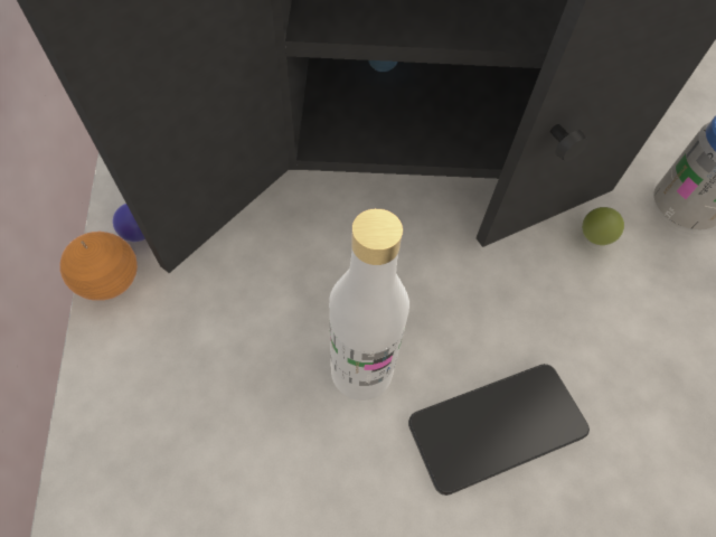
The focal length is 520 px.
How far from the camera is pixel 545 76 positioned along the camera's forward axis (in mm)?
401

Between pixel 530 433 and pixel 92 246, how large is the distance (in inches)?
17.40

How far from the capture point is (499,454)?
1.517 ft

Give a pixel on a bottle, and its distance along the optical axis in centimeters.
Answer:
(368, 309), 35.7 centimeters

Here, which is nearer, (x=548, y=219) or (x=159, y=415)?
(x=159, y=415)

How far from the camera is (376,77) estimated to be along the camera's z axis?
71.2 cm

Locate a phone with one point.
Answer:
(496, 427)

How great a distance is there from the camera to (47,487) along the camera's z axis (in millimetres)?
444

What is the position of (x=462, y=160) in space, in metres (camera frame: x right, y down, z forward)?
(0.127, -0.131, 0.637)

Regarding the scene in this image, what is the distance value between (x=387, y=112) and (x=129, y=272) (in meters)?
0.371

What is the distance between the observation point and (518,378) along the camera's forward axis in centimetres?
50.0

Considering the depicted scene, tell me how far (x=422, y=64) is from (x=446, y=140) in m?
0.148

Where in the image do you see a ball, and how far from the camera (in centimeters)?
[603,226], 56.4 centimeters

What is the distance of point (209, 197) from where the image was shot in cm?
53.9

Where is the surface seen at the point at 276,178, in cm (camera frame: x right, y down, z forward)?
(-9.7, -10.7, 62.6)

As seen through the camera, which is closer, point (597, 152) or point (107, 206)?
point (597, 152)

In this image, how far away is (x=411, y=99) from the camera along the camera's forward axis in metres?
0.692

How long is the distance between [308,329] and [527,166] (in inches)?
10.34

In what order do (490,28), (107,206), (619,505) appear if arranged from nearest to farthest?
(619,505), (490,28), (107,206)

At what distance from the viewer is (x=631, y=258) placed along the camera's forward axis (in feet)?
1.929
